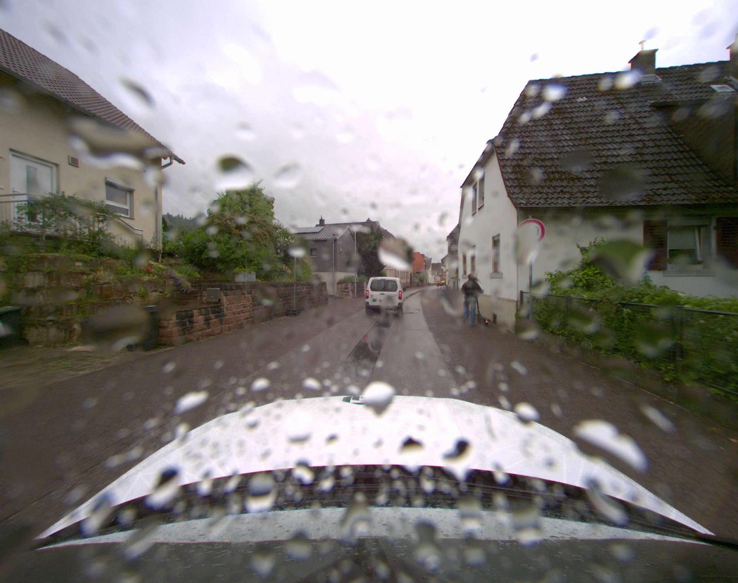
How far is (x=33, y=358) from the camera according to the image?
5.94 meters

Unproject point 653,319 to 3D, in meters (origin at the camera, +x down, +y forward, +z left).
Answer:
(0.36, 4.16, -3.81)

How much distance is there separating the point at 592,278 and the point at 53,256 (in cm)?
1324

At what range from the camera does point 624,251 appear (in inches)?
283

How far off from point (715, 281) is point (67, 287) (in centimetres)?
1589

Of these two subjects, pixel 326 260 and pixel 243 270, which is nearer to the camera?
pixel 243 270

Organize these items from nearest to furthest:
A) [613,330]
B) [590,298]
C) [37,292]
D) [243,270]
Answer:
[613,330] → [590,298] → [37,292] → [243,270]

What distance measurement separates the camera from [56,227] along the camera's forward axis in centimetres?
748

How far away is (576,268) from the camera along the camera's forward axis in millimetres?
7310

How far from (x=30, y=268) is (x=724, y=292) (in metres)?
17.0

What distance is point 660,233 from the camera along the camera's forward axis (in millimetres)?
7799

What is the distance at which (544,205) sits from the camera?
744cm

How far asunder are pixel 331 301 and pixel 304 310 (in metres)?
6.59

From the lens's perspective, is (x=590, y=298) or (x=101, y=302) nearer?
(x=590, y=298)

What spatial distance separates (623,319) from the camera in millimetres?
4539

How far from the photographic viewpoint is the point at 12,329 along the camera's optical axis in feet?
21.1

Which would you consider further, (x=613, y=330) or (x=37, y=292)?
(x=37, y=292)

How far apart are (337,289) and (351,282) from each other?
149 centimetres

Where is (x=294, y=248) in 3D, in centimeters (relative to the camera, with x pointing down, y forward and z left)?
(-237, 1638, 414)

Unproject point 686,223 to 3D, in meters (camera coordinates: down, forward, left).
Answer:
(-1.71, 7.77, -8.02)

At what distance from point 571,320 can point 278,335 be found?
23.0ft

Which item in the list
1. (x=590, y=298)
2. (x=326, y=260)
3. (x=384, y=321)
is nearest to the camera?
(x=590, y=298)

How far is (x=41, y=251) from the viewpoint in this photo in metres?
7.42
